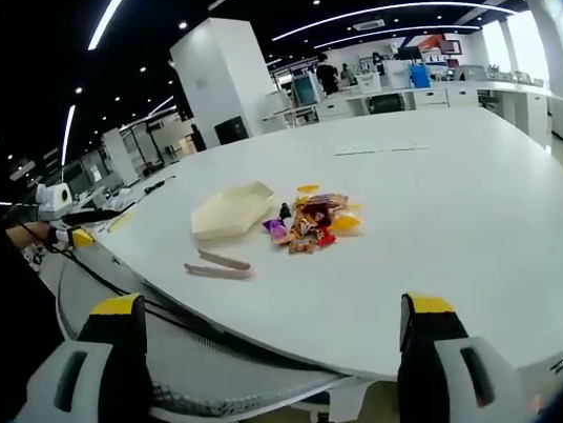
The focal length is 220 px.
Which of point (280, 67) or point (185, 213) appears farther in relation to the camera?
point (280, 67)

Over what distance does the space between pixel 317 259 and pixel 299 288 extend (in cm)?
5.5

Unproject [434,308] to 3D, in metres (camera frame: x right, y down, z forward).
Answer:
(0.070, 0.045, 0.076)

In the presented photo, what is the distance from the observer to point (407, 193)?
364mm

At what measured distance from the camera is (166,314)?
31.8 centimetres

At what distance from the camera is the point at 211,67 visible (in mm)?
2611

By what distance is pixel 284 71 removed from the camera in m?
5.207

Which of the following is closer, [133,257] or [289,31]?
[133,257]

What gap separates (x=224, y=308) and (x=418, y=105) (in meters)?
2.475

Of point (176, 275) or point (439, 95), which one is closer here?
point (176, 275)

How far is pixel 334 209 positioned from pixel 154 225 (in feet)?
1.817

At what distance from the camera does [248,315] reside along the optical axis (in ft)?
0.837

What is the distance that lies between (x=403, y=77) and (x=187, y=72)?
10.186 ft

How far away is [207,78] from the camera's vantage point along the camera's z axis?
273.7 centimetres

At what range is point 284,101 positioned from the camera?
2656mm

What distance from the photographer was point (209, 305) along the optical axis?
0.285 meters

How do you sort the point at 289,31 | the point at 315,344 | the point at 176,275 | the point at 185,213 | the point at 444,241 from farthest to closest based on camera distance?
the point at 289,31
the point at 185,213
the point at 176,275
the point at 444,241
the point at 315,344

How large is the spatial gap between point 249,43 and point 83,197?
5.181 metres

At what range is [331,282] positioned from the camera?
263 millimetres

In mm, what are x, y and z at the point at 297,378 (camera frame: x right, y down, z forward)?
(17, 158, 166)

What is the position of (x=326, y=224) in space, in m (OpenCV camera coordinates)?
(0.072, 0.021, 0.352)

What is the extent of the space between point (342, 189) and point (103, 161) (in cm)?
700.3

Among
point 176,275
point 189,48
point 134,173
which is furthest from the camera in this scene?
point 134,173
